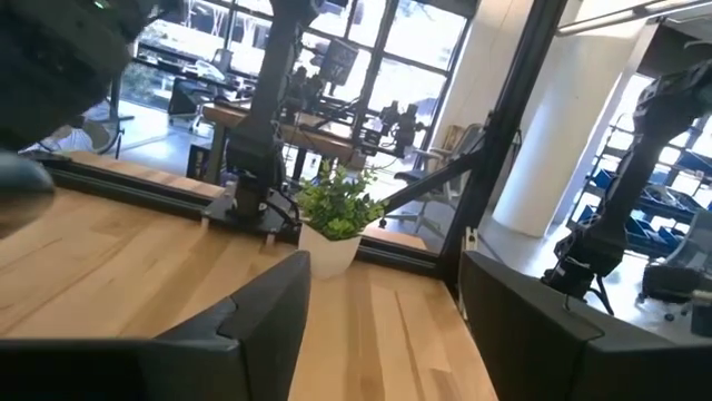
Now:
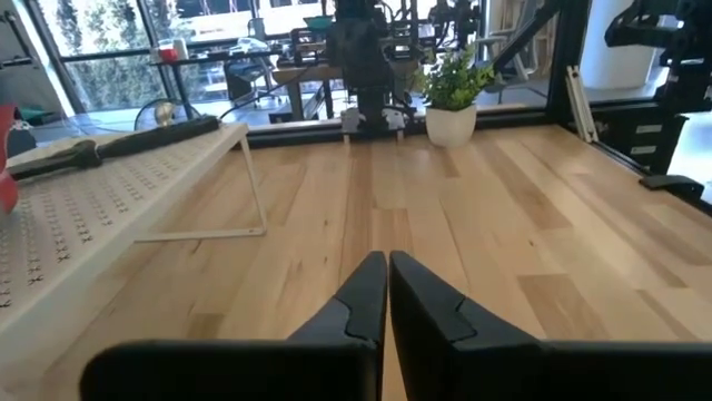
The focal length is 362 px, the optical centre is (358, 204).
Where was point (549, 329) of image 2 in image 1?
out of view
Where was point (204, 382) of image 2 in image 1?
on the gripper
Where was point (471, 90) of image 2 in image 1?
[355, 222]
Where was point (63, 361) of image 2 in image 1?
out of view
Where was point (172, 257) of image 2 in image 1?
out of view
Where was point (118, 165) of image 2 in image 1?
out of view
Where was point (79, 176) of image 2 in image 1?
out of view
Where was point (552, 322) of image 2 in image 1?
out of view
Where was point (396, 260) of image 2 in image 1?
on the gripper
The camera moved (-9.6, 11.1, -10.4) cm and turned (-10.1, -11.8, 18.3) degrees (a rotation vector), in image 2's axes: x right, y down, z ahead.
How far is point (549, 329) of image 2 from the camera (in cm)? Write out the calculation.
In image 1: out of view, so can't triangulate
Depth by eye ≈ 28.0 cm
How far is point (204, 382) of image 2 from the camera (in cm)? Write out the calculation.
In image 1: it moves with the camera, so can't triangulate
Depth by eye ≈ 3.5 cm
